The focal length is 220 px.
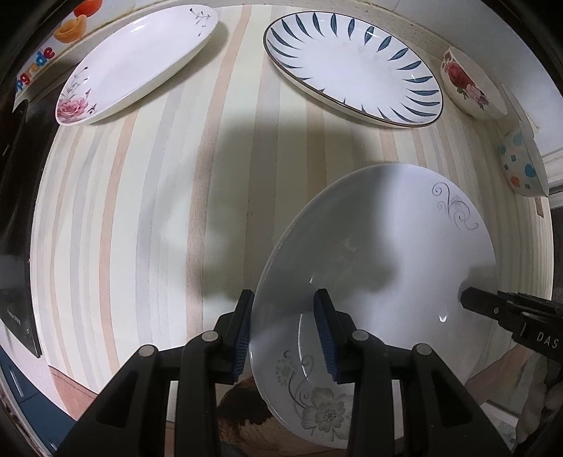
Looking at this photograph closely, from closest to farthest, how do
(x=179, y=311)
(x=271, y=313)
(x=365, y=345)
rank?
(x=365, y=345) → (x=271, y=313) → (x=179, y=311)

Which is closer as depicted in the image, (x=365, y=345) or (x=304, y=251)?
(x=365, y=345)

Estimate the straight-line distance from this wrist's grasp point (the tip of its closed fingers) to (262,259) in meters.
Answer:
0.025

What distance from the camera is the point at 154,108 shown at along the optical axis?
135 mm

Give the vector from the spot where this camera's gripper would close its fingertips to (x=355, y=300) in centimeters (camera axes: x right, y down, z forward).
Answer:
(4.7, 0.6, 0.1)

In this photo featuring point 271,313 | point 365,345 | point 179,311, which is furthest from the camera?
point 179,311

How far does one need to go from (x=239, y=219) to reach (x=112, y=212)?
0.339ft

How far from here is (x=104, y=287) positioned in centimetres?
12.0

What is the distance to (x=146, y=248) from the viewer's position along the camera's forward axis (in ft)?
0.415

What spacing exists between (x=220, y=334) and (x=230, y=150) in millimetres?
116

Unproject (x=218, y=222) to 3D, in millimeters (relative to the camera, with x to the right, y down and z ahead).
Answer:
(-41, -10, 133)

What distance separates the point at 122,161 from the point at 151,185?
0.133 ft

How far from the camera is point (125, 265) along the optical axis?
0.406 feet

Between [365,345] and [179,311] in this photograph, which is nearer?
[365,345]

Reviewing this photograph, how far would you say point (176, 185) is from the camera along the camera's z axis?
5.20 inches

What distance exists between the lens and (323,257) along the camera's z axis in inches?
4.63

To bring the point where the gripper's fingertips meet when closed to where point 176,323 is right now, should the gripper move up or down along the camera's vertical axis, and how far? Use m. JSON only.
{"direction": "down", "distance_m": 0.022}

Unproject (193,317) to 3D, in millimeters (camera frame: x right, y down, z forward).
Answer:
(-58, 52, 126)

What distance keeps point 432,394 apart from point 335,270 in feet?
0.294

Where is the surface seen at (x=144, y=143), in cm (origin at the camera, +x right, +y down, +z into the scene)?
(-10.9, -7.5, 13.2)

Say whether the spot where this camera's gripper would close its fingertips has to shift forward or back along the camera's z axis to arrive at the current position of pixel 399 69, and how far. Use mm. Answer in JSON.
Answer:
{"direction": "forward", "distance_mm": 33}

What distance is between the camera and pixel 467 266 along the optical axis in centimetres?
13.2

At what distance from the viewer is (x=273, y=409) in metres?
0.092

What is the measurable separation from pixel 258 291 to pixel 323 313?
3.2 cm

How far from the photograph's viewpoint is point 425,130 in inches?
6.16

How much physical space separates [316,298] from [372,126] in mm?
142
